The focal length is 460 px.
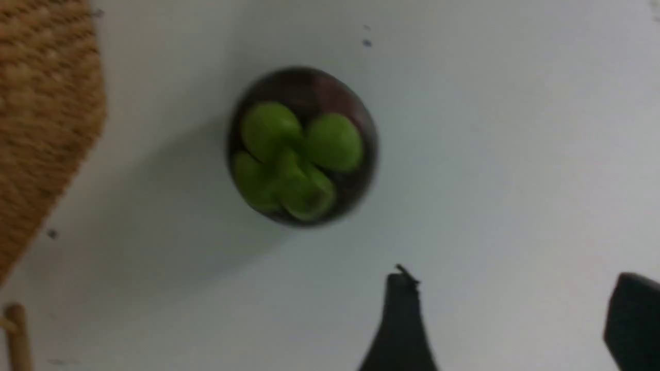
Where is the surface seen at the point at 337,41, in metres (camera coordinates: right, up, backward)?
(0.002, 0.072, -0.226)

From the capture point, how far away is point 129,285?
22.6cm

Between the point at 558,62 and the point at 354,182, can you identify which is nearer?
the point at 354,182

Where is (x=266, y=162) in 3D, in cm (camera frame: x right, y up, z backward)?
(-2.4, 1.0, -16.4)

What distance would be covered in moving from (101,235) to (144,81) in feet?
0.251

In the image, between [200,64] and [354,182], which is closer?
[354,182]

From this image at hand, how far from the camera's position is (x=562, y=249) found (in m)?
0.234

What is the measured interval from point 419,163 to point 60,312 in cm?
18.9

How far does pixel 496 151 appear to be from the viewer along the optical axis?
0.232m

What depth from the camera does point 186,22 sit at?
221mm

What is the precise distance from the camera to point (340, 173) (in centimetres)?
17.0

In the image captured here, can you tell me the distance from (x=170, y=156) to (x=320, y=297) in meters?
0.100

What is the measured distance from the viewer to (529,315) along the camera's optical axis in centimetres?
23.4

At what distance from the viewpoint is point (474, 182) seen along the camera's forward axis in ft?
0.760

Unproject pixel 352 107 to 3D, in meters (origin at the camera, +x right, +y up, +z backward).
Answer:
(0.007, 0.032, -0.176)

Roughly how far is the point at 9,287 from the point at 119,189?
0.071 m

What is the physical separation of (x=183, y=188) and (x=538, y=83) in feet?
0.595

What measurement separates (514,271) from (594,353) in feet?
0.192

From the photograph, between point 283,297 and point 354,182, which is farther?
point 283,297

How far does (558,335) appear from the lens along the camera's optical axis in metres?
0.235

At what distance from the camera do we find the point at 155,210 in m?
0.225
